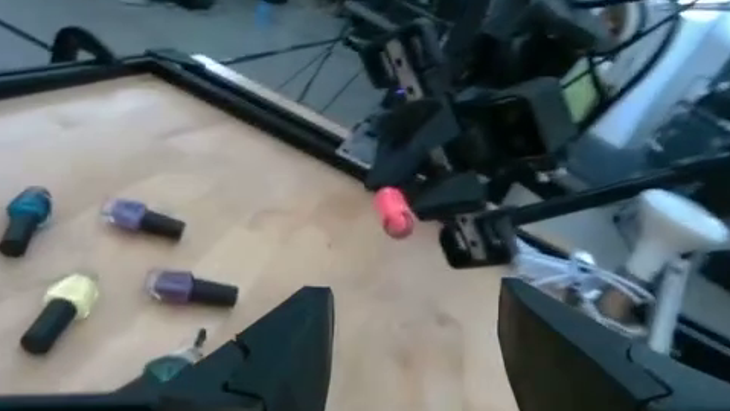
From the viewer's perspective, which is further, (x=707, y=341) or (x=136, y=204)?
(x=707, y=341)

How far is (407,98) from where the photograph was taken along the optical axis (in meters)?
0.34

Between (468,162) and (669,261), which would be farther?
(669,261)

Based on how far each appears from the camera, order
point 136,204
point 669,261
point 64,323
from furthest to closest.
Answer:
point 669,261
point 136,204
point 64,323

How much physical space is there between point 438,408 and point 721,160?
465 millimetres

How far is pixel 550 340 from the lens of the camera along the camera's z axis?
0.08 m

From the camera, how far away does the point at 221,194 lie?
489mm

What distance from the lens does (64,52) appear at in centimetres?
59.9

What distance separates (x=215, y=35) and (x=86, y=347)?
14.262ft

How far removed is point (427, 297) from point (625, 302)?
27.4 cm

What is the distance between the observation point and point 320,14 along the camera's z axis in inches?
251.13

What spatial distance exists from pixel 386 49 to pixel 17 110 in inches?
14.30

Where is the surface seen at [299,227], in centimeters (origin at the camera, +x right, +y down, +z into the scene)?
(-6.6, 2.2, 49.8)

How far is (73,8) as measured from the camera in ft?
11.02

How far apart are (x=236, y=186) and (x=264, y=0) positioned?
237.04 inches

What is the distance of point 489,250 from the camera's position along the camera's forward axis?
36.2 cm

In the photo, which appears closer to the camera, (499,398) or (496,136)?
(496,136)

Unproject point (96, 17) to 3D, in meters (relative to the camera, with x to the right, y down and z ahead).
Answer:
(-1.853, -1.299, 3.399)

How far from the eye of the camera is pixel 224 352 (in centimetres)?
7.0

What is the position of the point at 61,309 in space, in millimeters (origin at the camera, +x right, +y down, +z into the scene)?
(-173, 60, 280)

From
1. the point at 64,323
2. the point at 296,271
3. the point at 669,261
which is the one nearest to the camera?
the point at 64,323

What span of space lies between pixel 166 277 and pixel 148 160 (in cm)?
19.0

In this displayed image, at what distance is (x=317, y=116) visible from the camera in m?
0.79
